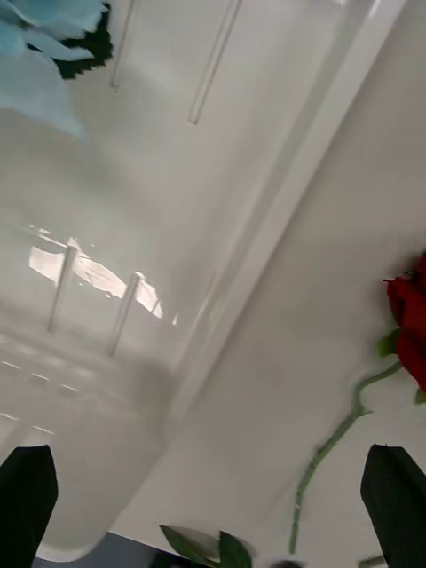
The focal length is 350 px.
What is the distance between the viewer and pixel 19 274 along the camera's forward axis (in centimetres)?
24.7

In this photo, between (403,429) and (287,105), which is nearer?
(287,105)

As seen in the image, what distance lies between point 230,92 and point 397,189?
113 millimetres

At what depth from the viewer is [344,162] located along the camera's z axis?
204mm

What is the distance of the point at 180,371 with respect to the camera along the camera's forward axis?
26.4 centimetres

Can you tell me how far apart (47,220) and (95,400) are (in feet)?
0.46

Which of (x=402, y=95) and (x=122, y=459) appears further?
(x=122, y=459)

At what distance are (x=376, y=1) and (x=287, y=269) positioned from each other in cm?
14.8

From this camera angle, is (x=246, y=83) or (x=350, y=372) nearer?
(x=246, y=83)

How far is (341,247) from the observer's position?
8.86 inches

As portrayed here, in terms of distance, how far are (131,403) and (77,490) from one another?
7.5 cm

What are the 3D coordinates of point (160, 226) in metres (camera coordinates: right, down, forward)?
(-0.033, -0.037, 0.223)

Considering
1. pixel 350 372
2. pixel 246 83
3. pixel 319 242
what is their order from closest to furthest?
pixel 246 83
pixel 319 242
pixel 350 372

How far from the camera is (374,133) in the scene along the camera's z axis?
0.645 ft

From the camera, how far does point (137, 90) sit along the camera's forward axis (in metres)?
0.19

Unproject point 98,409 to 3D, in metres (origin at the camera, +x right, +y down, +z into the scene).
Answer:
(-0.086, 0.096, 0.265)

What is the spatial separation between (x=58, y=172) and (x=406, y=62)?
20.6 centimetres

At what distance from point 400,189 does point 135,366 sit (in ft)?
0.72

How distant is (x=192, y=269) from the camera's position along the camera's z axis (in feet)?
0.76

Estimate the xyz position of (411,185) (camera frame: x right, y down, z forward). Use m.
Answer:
(0.119, -0.059, 0.206)

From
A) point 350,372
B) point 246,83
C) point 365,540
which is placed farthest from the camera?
point 365,540

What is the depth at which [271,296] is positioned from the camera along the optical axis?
24.4cm

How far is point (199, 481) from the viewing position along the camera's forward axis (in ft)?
1.08
